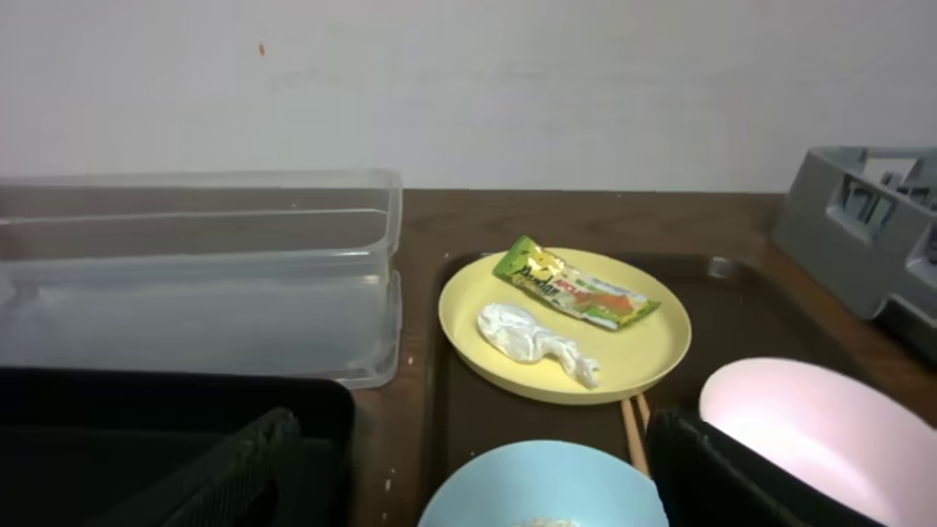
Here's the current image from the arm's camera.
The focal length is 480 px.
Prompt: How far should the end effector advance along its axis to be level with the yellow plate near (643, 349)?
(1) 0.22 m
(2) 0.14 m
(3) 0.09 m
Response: 1

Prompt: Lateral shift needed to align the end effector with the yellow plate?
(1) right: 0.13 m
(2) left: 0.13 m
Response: 1

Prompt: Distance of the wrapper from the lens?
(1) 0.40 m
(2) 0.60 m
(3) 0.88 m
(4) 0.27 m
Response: 1

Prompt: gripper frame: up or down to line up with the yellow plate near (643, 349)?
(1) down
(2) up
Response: 1

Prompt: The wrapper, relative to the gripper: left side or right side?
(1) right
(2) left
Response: 1

